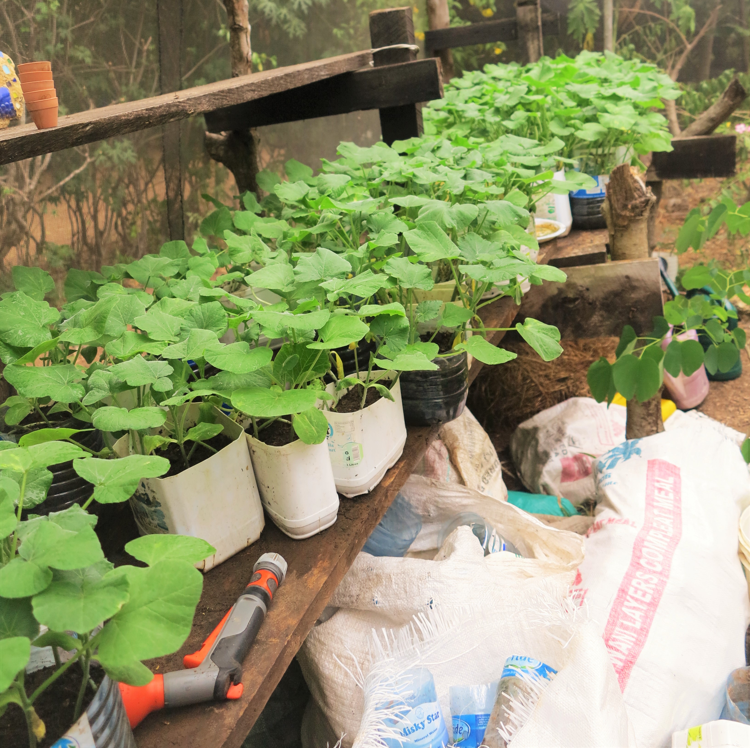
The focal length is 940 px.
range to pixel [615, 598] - 123.6 centimeters
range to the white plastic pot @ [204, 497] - 95.4 centimeters
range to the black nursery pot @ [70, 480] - 99.2 centimeters
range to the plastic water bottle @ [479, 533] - 129.6 centimeters
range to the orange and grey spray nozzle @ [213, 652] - 89.4 centimeters
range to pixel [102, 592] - 71.1 centimeters
